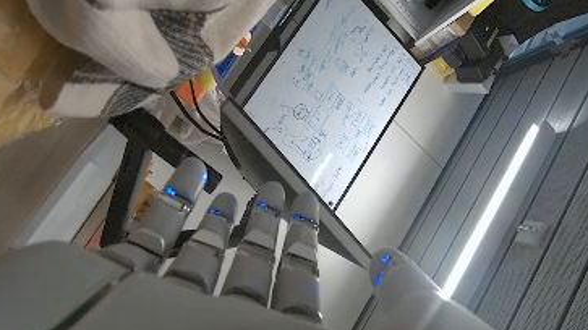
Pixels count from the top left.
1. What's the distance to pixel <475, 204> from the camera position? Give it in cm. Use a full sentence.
Pixel <475, 204> has a depth from the camera of 216 cm.
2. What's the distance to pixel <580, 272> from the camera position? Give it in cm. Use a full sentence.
Pixel <580, 272> has a depth from the camera of 140 cm.
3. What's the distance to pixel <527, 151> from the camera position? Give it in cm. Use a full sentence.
Pixel <527, 151> has a depth from the camera of 196 cm.
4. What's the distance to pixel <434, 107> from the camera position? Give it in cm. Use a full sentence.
Pixel <434, 107> has a depth from the camera of 258 cm.
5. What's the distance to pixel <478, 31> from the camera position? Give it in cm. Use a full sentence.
Pixel <478, 31> has a depth from the camera of 232 cm.
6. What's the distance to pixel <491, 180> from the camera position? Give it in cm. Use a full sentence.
Pixel <491, 180> has a depth from the camera of 218 cm.
